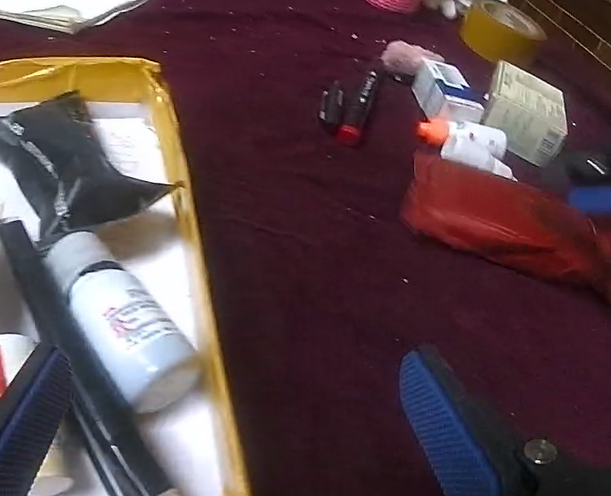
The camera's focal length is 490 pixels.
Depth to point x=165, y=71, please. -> 0.357 m.
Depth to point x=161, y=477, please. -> 0.138 m.
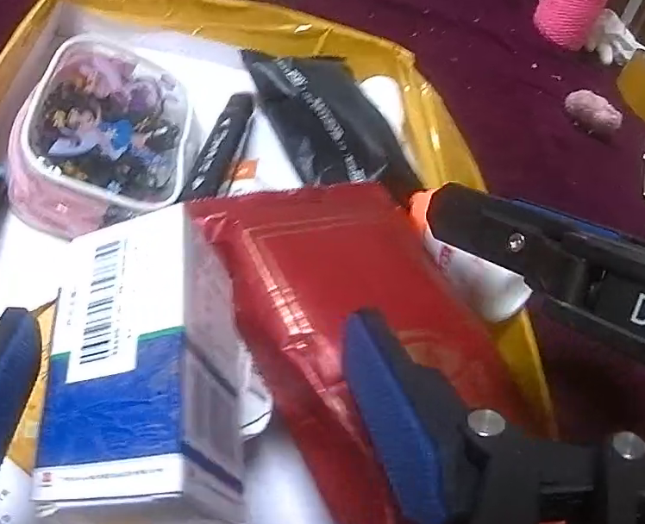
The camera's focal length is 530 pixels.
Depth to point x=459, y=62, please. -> 0.431 m.
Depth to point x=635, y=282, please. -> 0.103 m.
